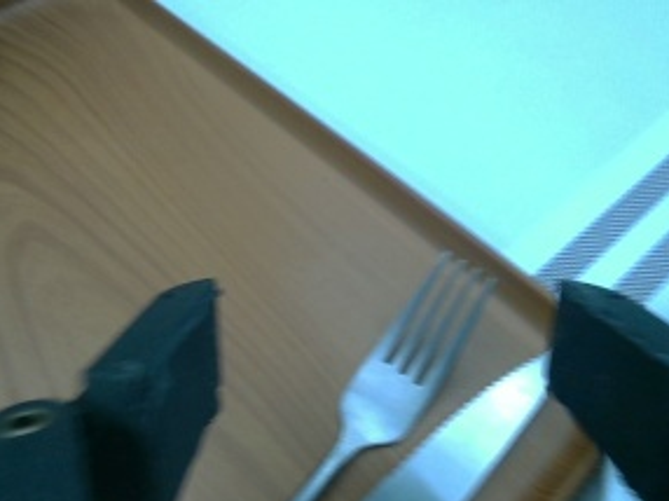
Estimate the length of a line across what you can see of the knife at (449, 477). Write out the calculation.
Physical span ≈ 1.9 cm
Opposite edges: (419, 450), (471, 497)
Span in pixels = √((471 − 419)² + (497 − 450)²) = 70 px
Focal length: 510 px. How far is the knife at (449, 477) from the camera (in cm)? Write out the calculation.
Depth = focal length × physical span ÷ span in pixels = 510 × 1.9 ÷ 70 = 13.8 cm
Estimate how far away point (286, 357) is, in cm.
17.1
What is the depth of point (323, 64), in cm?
26.7
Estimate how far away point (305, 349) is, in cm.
17.2
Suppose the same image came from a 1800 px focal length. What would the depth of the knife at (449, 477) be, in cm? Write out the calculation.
Depth = focal length × physical span ÷ span in pixels = 1800 × 1.9 ÷ 70 = 48.9 cm
